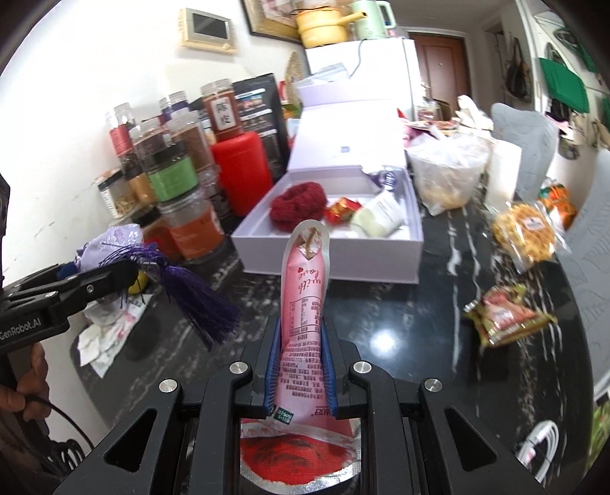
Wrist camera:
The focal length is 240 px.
shallower of the surface at column 471, row 170 and the surface at column 289, row 123: surface at column 471, row 170
depth to the surface at column 357, row 212 (millimetres): 301
d(the surface at column 471, row 170, the surface at column 274, row 204) (millimetres): 320
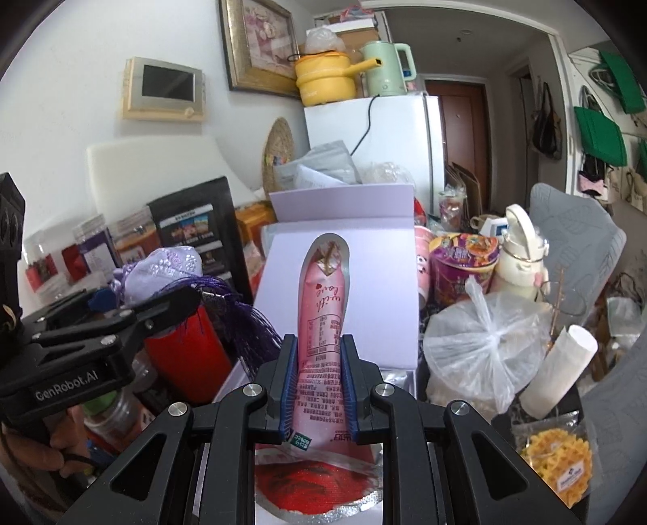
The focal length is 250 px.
shallower of the surface at column 187, row 361 and the surface at column 276, row 410: surface at column 276, row 410
depth to the surface at column 434, row 139 (millimetres): 718
d(the surface at column 317, row 470, the surface at column 434, row 139) (millimetres): 946
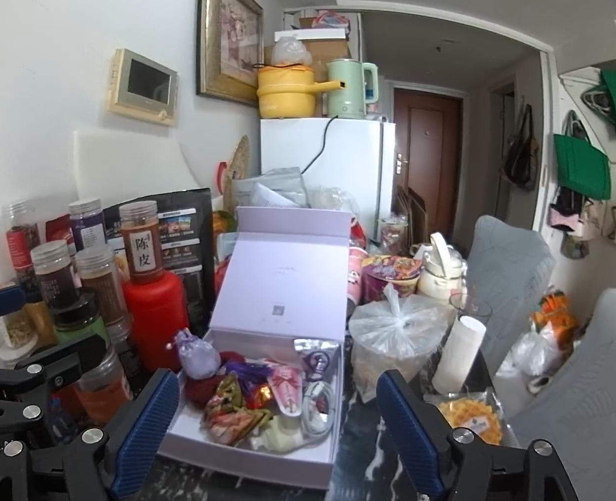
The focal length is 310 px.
shallower of the surface at column 316, row 343 and the surface at column 498, row 210: surface at column 316, row 343
depth to the surface at column 402, row 57 (millimetres): 2443
d(the surface at column 423, row 264, the surface at column 301, row 318) (millimetres): 301
